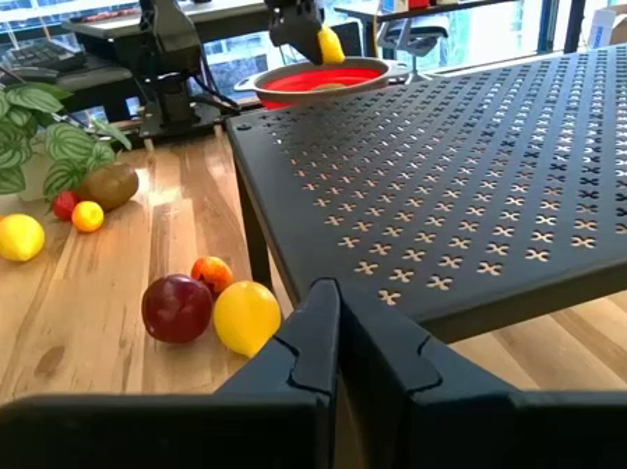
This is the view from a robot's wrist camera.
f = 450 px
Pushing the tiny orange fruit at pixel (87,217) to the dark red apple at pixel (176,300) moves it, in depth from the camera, closer
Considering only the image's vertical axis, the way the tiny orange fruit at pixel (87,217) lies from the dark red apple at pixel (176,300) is up.
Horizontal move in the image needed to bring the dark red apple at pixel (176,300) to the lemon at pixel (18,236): left.
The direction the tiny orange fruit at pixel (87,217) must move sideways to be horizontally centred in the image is right.
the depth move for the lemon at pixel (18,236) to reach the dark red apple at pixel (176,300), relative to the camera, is closer
